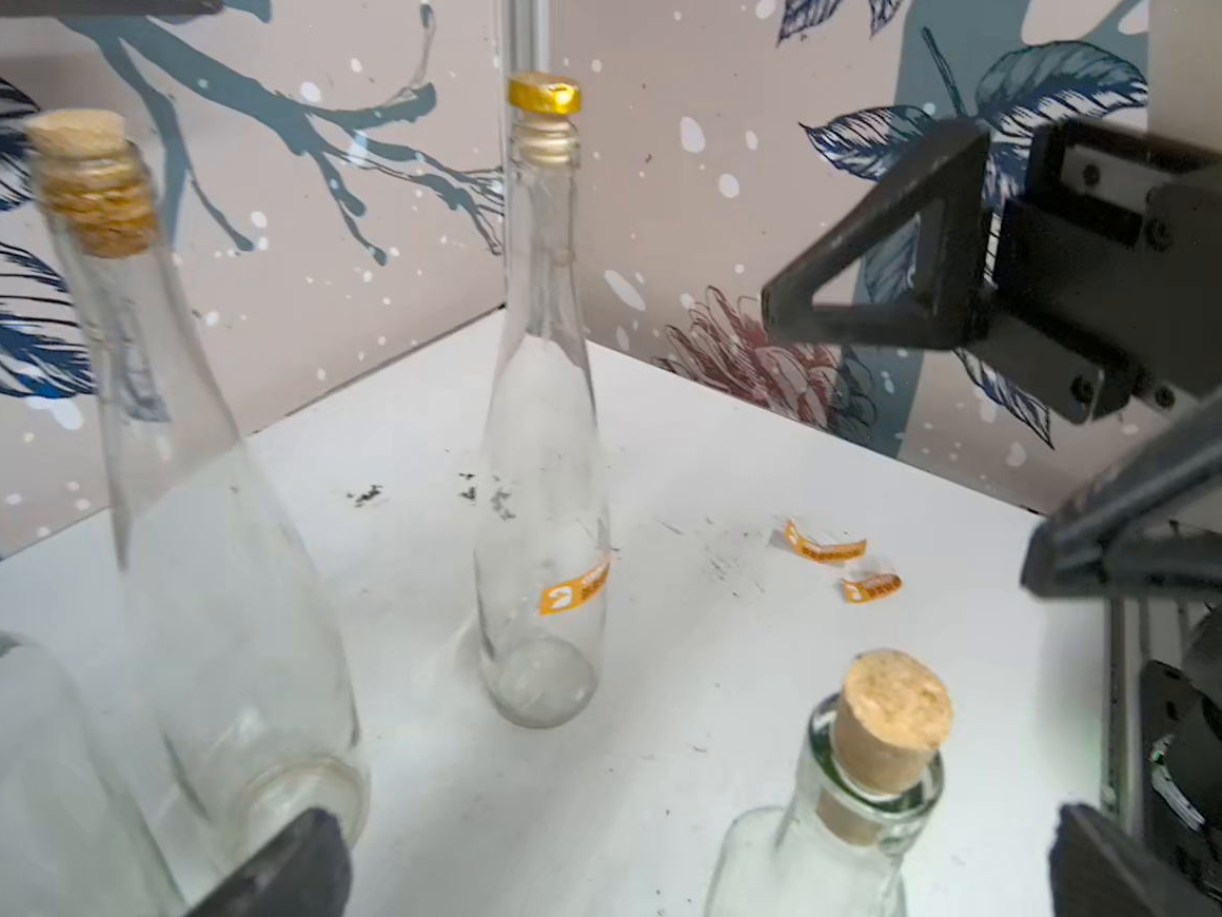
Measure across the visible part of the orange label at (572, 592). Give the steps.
Real span ≈ 4.2 cm
Endpoints: (539, 610), (609, 573)
Span in pixels = √((609 - 539)² + (610 - 573)²) = 79 px
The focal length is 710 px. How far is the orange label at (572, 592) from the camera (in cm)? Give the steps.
Depth = focal length × real span / span in pixels = 710 × 4.2 / 79 = 37.7 cm
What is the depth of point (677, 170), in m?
0.763
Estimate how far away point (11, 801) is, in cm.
21.2
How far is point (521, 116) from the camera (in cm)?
28.4
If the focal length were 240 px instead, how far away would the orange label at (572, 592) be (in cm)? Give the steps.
Depth = focal length × real span / span in pixels = 240 × 4.2 / 79 = 12.8 cm
